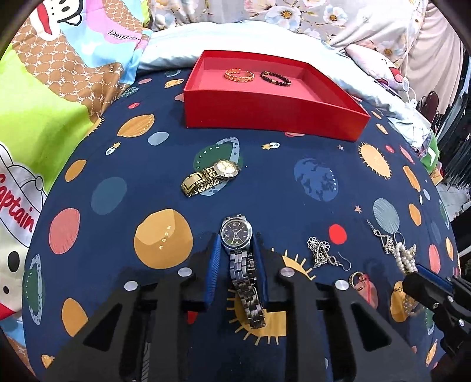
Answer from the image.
real distance the silver watch near (236, 230) to the planet-print bedspread near (117, 215) ... 10.0 cm
real distance the gold watch near (223, 170) to the red tray near (314, 106) ... 12.9 cm
breadth of the gold watch near (223, 170) ... 1.7 cm
the gold watch near (223, 170) span ... 5.4 cm
